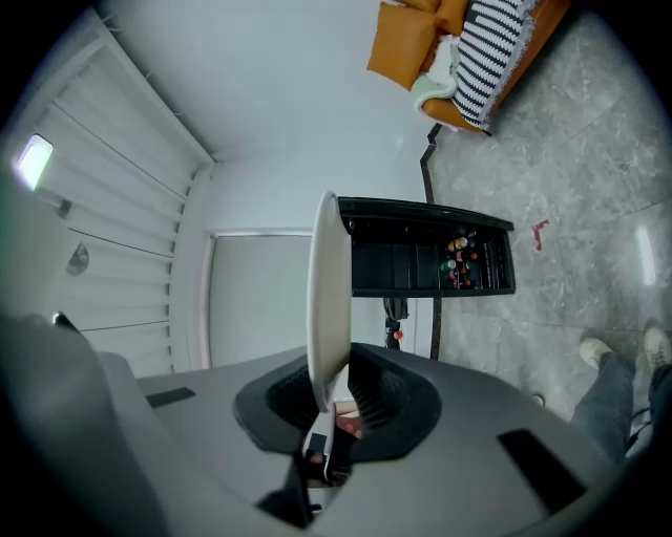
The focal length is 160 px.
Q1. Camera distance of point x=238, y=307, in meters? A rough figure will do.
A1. 1.5m.

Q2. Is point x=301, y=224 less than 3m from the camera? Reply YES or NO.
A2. YES.

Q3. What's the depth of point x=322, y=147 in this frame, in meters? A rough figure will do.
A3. 1.6m.

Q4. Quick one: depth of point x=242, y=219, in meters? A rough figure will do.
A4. 1.5m.

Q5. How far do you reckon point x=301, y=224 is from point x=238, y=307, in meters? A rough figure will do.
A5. 1.1m.

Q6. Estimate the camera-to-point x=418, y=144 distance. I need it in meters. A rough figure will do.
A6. 1.4m.

